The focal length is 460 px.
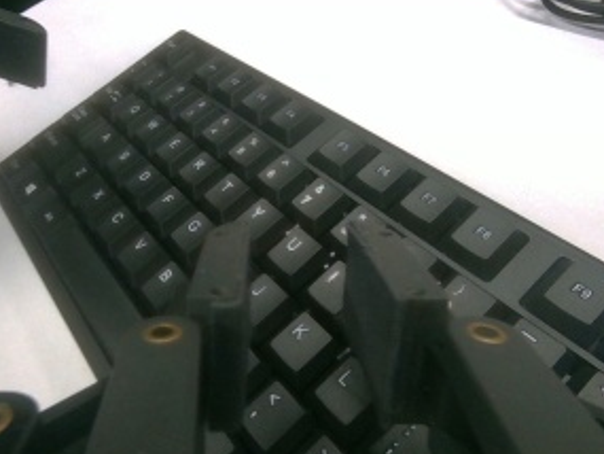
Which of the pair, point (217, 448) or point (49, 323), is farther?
point (49, 323)

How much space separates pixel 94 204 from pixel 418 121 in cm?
13.9

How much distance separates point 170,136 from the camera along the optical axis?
0.634ft

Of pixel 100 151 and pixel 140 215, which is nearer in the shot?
pixel 140 215

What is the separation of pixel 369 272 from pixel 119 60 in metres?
0.25

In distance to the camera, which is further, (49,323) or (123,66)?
(123,66)

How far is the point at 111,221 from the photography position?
0.563 ft

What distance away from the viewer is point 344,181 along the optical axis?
0.537 feet

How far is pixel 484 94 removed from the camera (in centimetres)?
20.3

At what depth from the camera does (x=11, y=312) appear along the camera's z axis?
179mm

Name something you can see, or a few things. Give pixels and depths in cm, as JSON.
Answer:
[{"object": "keys", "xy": [234, 145], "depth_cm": 18.5}]

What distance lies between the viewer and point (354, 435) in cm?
11.6

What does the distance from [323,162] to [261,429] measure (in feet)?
0.30

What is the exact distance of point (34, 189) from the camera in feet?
0.63

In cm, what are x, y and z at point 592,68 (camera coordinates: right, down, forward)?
(11.8, -6.5, 20.0)

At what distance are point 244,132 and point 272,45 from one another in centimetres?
9.2

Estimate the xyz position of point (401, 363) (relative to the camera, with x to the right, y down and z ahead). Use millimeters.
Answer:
(16, 22, 77)

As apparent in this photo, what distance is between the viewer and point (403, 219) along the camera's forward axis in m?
0.15
